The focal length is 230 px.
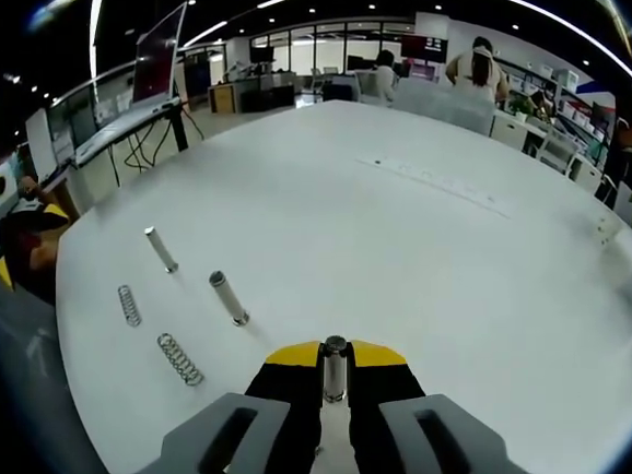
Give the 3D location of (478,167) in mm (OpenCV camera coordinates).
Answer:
(373, -163, 421)

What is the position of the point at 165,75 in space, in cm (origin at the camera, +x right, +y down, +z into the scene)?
(-33.8, -35.5, 33.2)

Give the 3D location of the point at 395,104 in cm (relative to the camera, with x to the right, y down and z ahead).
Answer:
(36.0, -62.1, 90.0)

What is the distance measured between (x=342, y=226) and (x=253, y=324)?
0.151m

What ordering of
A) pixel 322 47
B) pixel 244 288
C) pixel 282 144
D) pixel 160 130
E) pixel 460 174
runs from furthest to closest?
pixel 322 47 → pixel 160 130 → pixel 282 144 → pixel 460 174 → pixel 244 288

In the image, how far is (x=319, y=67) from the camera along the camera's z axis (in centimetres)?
411.1

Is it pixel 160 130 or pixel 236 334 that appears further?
pixel 160 130

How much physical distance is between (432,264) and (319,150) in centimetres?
33.5

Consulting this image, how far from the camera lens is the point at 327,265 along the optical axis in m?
0.225

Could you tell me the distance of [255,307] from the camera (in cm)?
19.1

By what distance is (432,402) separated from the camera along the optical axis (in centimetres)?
4.9

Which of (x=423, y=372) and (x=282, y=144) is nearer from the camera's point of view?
(x=423, y=372)

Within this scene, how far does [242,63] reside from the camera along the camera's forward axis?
3.823m

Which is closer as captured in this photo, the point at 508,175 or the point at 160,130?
the point at 508,175

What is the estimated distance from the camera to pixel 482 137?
0.660m

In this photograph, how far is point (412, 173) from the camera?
37.7 centimetres

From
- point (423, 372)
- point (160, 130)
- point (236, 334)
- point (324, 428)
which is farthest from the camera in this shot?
point (160, 130)

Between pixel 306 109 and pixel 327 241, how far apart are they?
2.481ft

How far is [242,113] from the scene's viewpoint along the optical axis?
4273 millimetres

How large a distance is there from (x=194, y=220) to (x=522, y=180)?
70.1 cm

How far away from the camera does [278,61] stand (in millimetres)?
4162

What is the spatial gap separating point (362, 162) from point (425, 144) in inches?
9.38

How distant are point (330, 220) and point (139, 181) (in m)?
0.481
